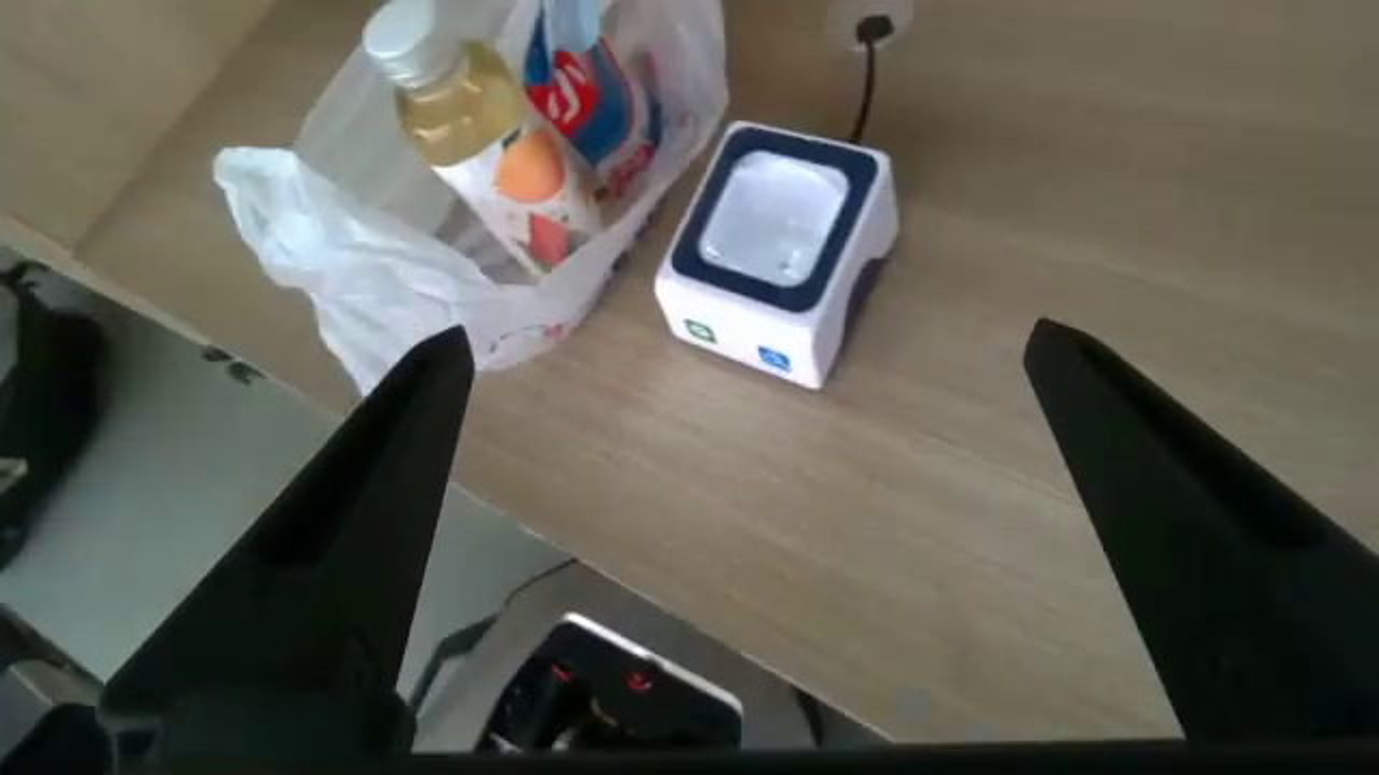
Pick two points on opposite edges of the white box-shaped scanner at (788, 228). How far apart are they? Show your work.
Real size ≈ 12.9 cm
Opposite edges: (726, 353), (833, 140)
Size in pixels = √((833 - 726)² + (353 - 140)²) = 238 px
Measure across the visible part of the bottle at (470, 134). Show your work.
Real size ≈ 6.0 cm
Opposite edges: (431, 163), (525, 96)
Size in pixels = √((525 - 431)² + (163 - 96)²) = 115 px
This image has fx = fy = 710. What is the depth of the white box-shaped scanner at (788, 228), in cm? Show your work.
Distance = focal length × real size / size in pixels = 710 × 12.9 / 238 = 38.5 cm
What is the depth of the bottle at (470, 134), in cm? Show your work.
Distance = focal length × real size / size in pixels = 710 × 6.0 / 115 = 37.0 cm
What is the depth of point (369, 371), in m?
0.440
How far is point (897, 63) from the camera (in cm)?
50.5
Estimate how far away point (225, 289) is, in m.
0.566
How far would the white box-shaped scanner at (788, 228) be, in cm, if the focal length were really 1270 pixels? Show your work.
Distance = focal length × real size / size in pixels = 1270 × 12.9 / 238 = 68.8 cm
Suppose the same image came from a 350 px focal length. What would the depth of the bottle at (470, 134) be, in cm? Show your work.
Distance = focal length × real size / size in pixels = 350 × 6.0 / 115 = 18.3 cm
